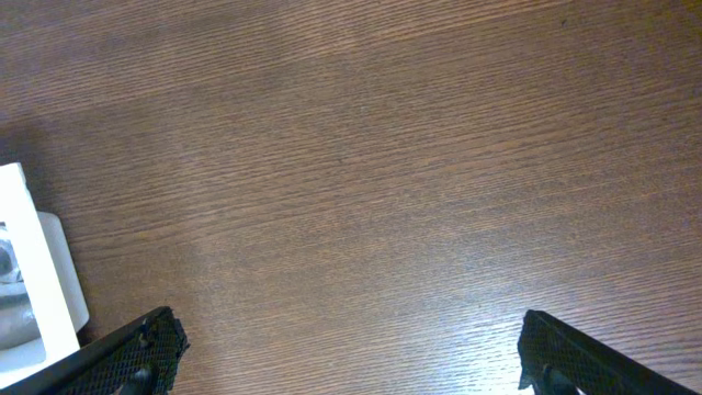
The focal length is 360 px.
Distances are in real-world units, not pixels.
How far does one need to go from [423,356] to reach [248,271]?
0.139 metres

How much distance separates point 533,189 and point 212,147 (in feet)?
0.761

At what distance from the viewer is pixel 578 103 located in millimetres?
246

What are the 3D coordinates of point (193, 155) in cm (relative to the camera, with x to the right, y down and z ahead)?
(-11.4, -3.0, 26.3)

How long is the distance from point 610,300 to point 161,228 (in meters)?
0.323

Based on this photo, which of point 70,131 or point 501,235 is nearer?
point 501,235

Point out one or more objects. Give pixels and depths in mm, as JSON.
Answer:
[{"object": "tray", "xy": [33, 263], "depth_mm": 222}]

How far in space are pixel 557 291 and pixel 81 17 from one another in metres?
0.405

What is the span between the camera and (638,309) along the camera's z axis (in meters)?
0.241

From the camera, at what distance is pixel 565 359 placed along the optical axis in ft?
0.247

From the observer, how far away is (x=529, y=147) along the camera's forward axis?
0.247m

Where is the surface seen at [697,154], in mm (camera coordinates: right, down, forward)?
(237, -29, 240)

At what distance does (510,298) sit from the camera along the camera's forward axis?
0.809 ft

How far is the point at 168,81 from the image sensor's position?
10.42 inches

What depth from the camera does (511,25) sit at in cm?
24.9

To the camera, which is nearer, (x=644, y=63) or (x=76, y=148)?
(x=644, y=63)

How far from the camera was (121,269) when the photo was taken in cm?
26.5
